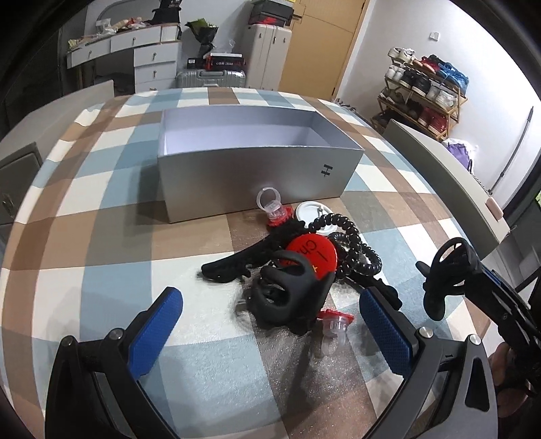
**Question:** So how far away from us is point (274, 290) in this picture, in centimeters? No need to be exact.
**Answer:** Roughly 12 cm from the viewpoint.

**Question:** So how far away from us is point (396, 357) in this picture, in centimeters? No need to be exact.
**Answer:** Roughly 6 cm from the viewpoint.

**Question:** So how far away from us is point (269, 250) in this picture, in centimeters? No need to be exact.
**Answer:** Roughly 15 cm from the viewpoint.

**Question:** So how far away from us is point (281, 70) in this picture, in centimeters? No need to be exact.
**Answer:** Roughly 128 cm from the viewpoint.

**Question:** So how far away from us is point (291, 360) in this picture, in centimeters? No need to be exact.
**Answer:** Roughly 11 cm from the viewpoint.

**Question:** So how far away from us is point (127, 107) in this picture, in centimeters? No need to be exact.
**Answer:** Roughly 30 cm from the viewpoint.

